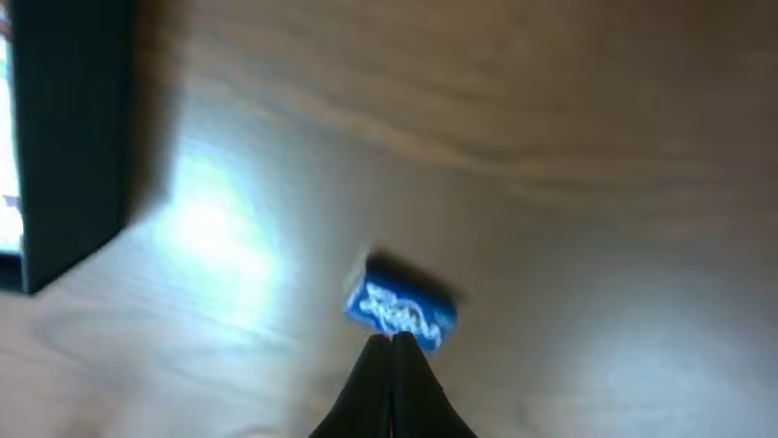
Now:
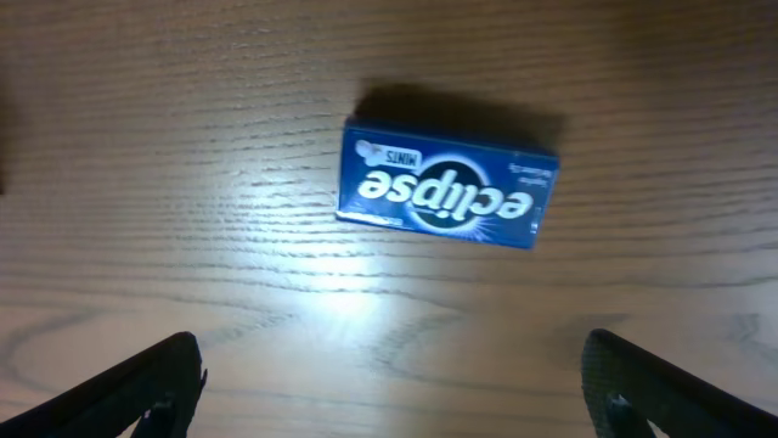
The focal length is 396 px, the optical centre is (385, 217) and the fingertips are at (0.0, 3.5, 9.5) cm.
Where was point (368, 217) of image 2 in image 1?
[359, 317]
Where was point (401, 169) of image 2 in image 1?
[384, 300]
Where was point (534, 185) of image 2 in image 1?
[443, 324]
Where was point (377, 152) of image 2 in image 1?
[375, 289]
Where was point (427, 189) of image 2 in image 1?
[393, 312]
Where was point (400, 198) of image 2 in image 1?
[378, 313]
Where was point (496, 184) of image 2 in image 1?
[425, 319]
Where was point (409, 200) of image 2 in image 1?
[382, 314]
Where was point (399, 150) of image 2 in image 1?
[386, 291]
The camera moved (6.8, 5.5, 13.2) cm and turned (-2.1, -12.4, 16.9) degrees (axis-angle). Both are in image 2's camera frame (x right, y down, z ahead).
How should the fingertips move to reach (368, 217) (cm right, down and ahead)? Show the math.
Same point in image 1: (359, 317)
Lens distortion: small
Without the rotation = (359, 317) rotated by (2.1, 12.4, -16.9) degrees = (472, 294)
Parallax in x = 472 - 368 = 104 px
Pixels from centre = 472 - 385 = 87 px
Depth = (focal length * move right - pixels from centre * move ahead) / parallax = (396 * 6.8 - 87 * 13.2) / 104 = (2692.8 - 1148.4) / 104 = 1544.4 / 104 = 14.9 cm
Right of the camera = (x - centre x) * depth / focal length = (368 - 385) * 14.9 / 396 = -0.6 cm
Down from the camera = (y - centre y) * depth / focal length = (217 - 217) * 14.9 / 396 = 0.0 cm
From the fingertips = (right, down, depth) - fingertips = (-0.6, 0.0, 14.9) - (0.0, 3.5, 9.5) = (-0.6, -3.5, 5.4) cm
Between the fingers? no
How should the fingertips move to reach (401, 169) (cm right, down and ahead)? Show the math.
Same point in image 1: (384, 300)
Lens distortion: small
Without the rotation = (384, 300) rotated by (2.1, 12.4, -16.9) degrees = (492, 271)
Parallax in y = 271 - 169 = 102 px
Pixels from centre = 271 - 217 = 54 px
Depth = (focal length * move down - pixels from centre * move ahead) / parallax = (396 * 5.5 - 54 * 13.2) / 102 = (2178 - 712.8) / 102 = 1465.2 / 102 = 14.4 cm
Right of the camera = (x - centre x) * depth / focal length = (401 - 385) * 14.4 / 396 = 0.6 cm
Down from the camera = (y - centre y) * depth / focal length = (169 - 217) * 14.4 / 396 = -1.7 cm
From the fingertips = (right, down, depth) - fingertips = (0.6, -1.7, 14.4) - (0.0, 3.5, 9.5) = (0.6, -5.2, 4.9) cm
Between the fingers? no
